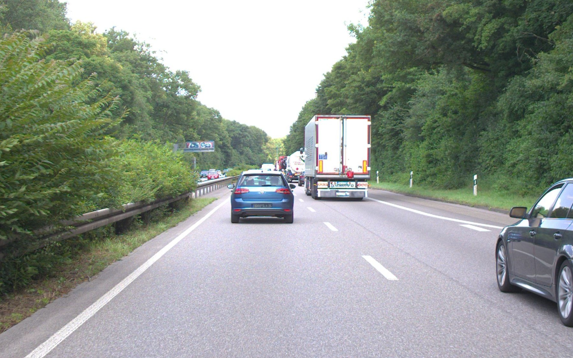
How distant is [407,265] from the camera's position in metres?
17.1

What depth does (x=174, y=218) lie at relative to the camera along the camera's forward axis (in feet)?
99.2

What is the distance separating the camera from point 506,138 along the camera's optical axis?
56.7 metres

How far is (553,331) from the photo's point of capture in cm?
1030

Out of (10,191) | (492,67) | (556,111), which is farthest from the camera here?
(492,67)

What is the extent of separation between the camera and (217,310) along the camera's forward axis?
38.6 feet

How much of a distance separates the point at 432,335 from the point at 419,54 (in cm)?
5117

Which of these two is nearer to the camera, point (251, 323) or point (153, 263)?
point (251, 323)

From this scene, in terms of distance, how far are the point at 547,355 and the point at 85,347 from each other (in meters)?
3.85

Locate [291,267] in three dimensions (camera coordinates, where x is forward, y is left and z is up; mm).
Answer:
(16820, -74, -1351)

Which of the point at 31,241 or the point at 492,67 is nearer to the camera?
the point at 31,241

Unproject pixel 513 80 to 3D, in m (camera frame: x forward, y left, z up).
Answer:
(56.48, -11.64, 5.01)

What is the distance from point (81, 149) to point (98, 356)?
5.10 m

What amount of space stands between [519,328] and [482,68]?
5960 centimetres

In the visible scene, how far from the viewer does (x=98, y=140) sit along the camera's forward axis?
15.4 metres

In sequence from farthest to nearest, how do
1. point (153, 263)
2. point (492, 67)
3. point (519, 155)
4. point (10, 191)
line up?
point (492, 67), point (519, 155), point (153, 263), point (10, 191)

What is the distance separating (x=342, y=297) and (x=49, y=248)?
398 cm

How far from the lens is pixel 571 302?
34.2 ft

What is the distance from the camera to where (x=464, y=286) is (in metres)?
14.2

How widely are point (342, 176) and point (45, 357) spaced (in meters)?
42.1

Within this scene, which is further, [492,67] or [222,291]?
[492,67]

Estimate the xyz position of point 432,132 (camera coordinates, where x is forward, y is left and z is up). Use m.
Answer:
(73.49, -9.73, 3.11)

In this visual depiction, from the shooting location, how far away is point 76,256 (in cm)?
1670
